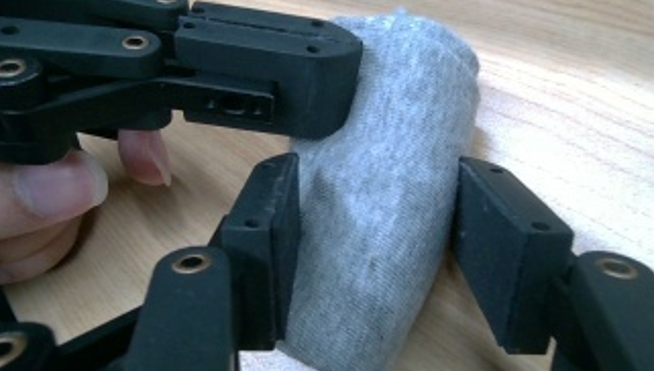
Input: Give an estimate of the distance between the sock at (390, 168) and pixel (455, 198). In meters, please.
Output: approximately 0.016 m
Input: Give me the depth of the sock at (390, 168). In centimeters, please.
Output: approximately 8.6 cm
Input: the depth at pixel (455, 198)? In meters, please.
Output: approximately 0.091 m
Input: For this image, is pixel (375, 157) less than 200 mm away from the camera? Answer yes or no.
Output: yes
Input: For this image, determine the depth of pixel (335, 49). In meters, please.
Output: approximately 0.096 m
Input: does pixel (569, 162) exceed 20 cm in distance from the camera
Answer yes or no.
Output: no
